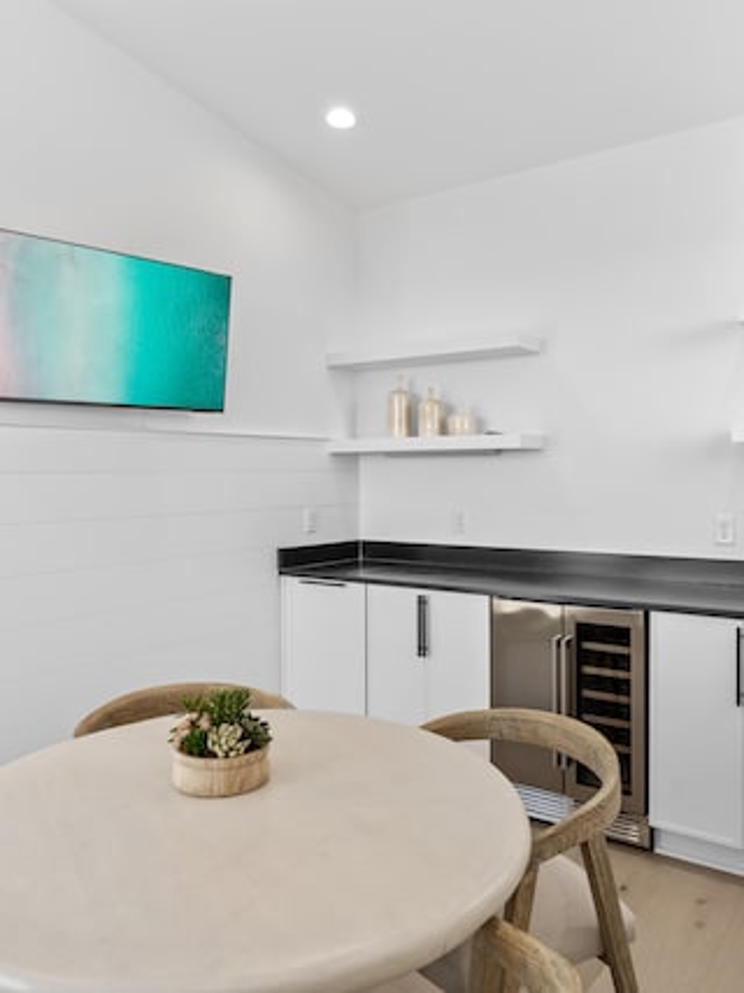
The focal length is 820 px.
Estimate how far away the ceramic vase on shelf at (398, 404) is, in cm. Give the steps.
Edge pixels: (400, 378), (400, 438)
Actual span ~ 28.4 cm
Span in the image = 438 - 378 = 60 px
Depth = focal length * actual span / span in the image = 820 * 28.4 / 60 = 388.1 cm
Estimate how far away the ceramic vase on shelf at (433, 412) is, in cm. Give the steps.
Edge pixels: (431, 387), (431, 437)
Actual span ~ 23.2 cm
Span in the image = 437 - 387 = 50 px
Depth = focal length * actual span / span in the image = 820 * 23.2 / 50 = 380.5 cm
